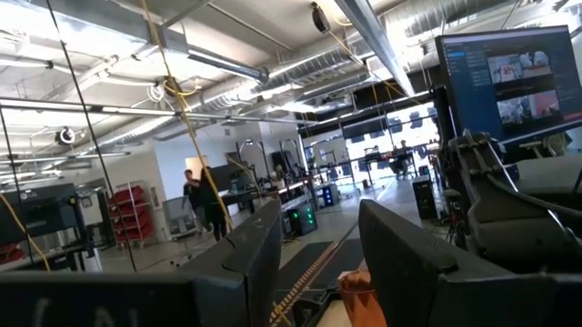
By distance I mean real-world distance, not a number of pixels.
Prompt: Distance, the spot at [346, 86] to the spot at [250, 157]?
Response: About 225 cm, straight-line.

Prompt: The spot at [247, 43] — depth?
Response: It's about 411 cm away.

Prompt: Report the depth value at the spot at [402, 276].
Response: Close to 7 cm.

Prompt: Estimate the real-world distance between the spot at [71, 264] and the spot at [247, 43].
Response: Roughly 329 cm.

